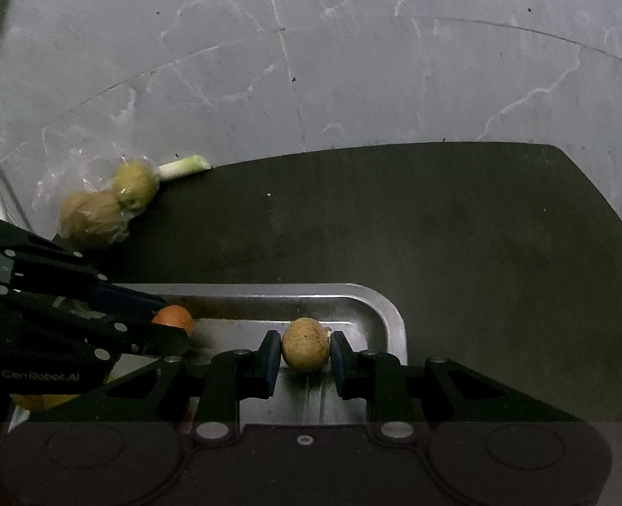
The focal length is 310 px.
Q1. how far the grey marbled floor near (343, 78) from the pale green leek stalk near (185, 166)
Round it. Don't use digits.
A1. twenty-one centimetres

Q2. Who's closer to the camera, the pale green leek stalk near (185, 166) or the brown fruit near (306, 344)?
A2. the brown fruit

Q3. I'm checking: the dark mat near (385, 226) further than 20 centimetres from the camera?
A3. yes

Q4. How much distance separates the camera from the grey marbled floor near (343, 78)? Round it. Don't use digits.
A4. twenty-eight centimetres

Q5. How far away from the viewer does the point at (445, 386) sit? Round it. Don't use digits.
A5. seven centimetres

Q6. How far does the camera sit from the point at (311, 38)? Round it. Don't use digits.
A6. twenty-five centimetres

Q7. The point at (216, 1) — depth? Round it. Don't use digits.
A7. twenty-two centimetres

